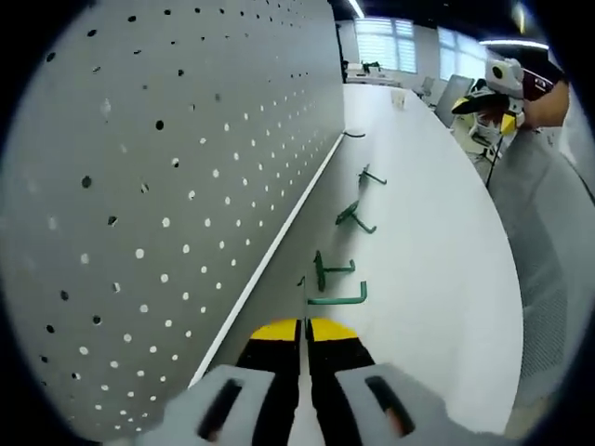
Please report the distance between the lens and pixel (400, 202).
26.8 centimetres.

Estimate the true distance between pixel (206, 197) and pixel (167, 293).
7.3 centimetres.

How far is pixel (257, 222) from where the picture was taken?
19.6 centimetres.

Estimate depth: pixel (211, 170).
12.6 centimetres.

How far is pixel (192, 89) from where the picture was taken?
8.8 centimetres.

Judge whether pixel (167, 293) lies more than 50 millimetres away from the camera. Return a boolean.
True

